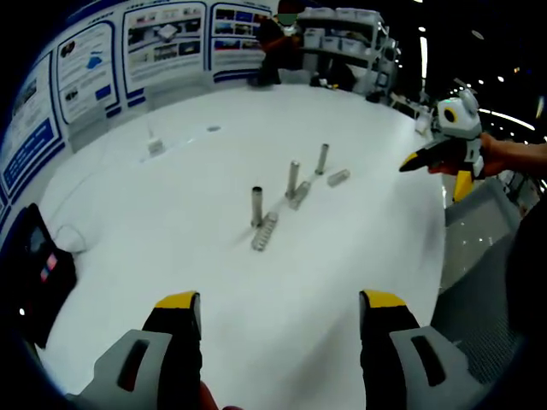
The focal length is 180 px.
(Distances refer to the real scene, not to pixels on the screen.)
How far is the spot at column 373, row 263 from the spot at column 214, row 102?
The distance is about 32.2 in.
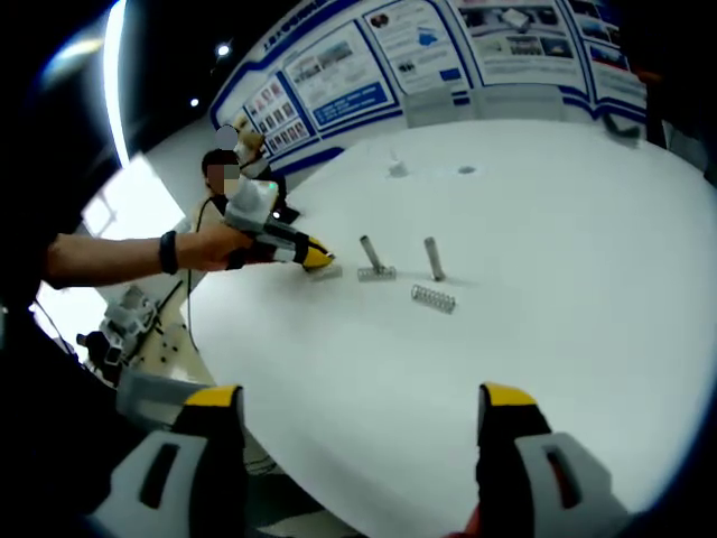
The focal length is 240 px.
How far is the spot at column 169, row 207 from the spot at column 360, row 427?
The distance is about 181.2 in.
